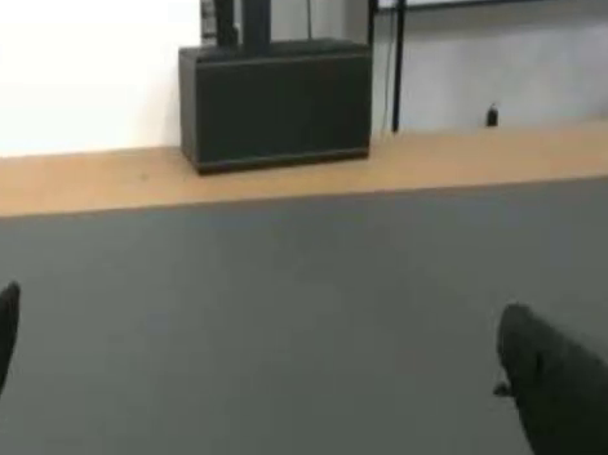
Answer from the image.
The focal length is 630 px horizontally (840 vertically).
Camera-to-spot at (389,117) range? Answer in centimeters. 311.5 cm
Is the camera closer to the spot at (74,342) than to the spot at (283,259)? Yes or no? yes
How much distance separates the camera from the spot at (513,67)? Answer in centimeters. 324.0 cm
